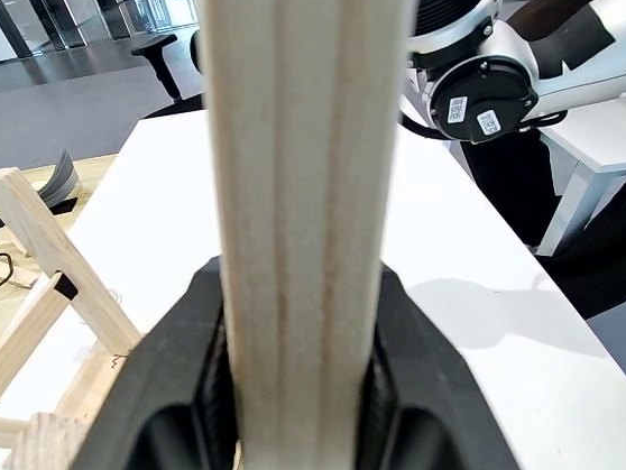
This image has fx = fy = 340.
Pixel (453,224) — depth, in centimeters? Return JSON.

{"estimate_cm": 50.0}

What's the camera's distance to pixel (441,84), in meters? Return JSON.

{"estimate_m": 0.265}

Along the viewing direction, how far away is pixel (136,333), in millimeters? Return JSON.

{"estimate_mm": 362}

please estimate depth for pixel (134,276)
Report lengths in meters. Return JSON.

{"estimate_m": 0.494}

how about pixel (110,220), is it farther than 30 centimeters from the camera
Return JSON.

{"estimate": true}

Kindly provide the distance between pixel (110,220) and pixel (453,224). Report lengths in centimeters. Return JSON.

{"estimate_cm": 58.1}

